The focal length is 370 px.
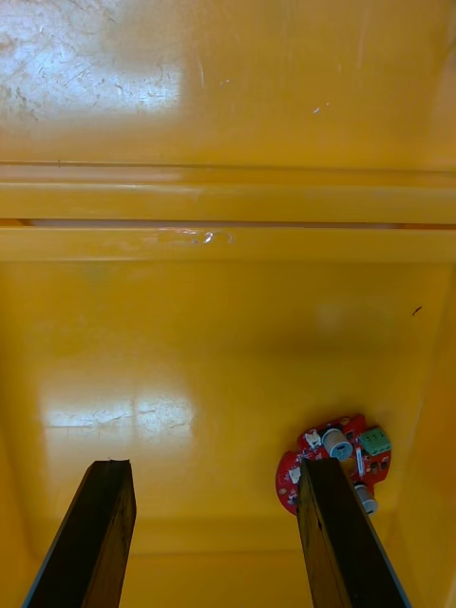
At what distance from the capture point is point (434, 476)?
0.848 ft

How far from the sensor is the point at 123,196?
0.490 ft

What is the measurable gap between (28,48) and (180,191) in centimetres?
11.9

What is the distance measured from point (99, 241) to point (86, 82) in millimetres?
95

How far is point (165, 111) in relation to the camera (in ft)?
0.643

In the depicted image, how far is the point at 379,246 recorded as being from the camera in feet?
0.523

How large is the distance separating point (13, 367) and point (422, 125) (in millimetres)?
287

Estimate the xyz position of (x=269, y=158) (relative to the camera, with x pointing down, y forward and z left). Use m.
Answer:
(-0.075, 0.206, -0.028)

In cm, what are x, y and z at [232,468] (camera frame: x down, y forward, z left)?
(13.1, 27.9, -1.0)

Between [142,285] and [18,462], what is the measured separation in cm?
16.9

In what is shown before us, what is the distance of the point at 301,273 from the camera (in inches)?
9.01

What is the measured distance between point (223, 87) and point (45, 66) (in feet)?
0.299

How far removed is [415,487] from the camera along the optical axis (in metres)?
0.279

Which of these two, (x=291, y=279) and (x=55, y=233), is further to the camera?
(x=291, y=279)

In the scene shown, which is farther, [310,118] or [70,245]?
[310,118]

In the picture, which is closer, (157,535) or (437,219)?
(437,219)

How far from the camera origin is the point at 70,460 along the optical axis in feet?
0.891

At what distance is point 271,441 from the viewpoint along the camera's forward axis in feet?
0.890

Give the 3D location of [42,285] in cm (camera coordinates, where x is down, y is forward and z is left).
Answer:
(-0.6, 22.6, 10.7)

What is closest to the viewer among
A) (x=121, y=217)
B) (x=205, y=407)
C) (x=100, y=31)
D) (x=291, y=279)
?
(x=121, y=217)

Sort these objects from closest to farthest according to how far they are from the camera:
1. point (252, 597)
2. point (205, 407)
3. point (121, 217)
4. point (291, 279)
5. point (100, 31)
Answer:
1. point (121, 217)
2. point (100, 31)
3. point (291, 279)
4. point (205, 407)
5. point (252, 597)

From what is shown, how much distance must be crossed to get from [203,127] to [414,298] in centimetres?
16.7

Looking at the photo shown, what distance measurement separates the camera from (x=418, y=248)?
160 millimetres
